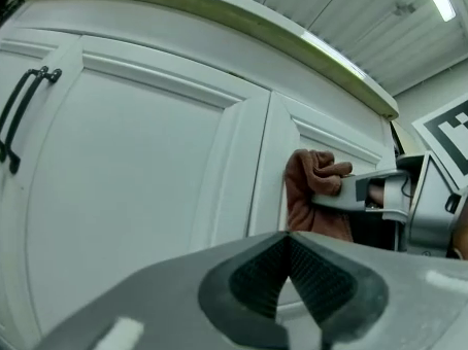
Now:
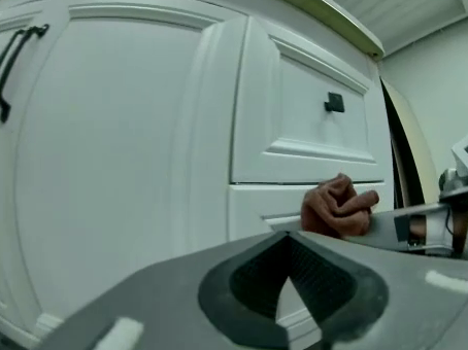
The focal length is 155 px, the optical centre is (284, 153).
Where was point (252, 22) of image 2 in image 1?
[274, 99]
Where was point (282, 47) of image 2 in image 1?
[303, 128]
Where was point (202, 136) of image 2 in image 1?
[222, 233]
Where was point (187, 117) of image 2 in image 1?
[208, 214]
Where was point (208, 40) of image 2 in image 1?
[231, 123]
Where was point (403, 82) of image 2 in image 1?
[411, 122]
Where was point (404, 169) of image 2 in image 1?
hidden
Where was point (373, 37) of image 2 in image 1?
[389, 99]
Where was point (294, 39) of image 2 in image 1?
[314, 116]
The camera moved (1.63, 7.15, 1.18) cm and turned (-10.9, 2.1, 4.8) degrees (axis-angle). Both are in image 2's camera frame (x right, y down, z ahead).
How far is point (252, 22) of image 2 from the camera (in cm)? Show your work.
Same point in image 1: (274, 99)
Lens distortion: too large to triangulate
Depth by eye: about 17.5 cm
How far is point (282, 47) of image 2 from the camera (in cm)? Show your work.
Same point in image 1: (303, 128)
Lens distortion: too large to triangulate
Depth by eye: about 19.6 cm
